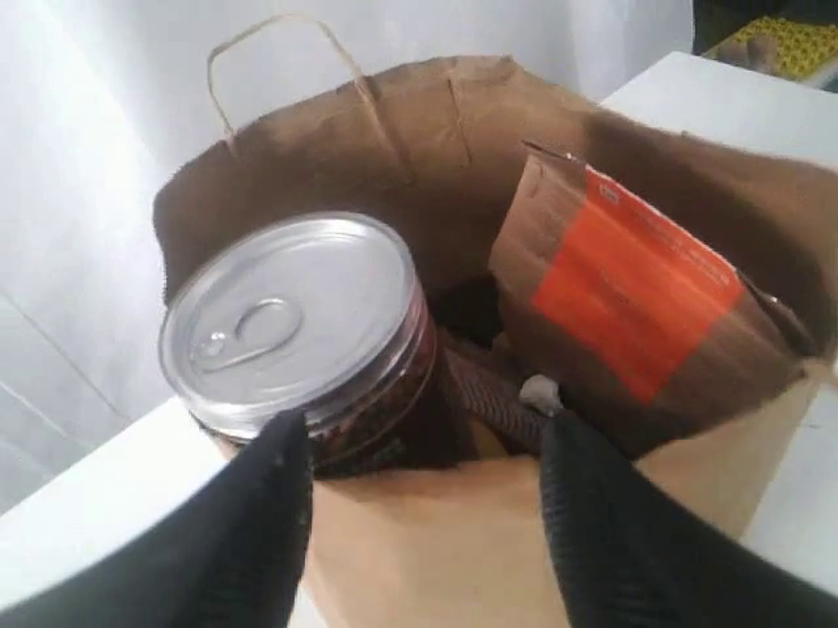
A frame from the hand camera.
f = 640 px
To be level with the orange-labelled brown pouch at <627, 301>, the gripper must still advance 0.137 m.
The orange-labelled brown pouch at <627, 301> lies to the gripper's right.
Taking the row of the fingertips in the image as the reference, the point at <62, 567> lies below it.
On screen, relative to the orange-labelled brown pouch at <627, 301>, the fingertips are lower.
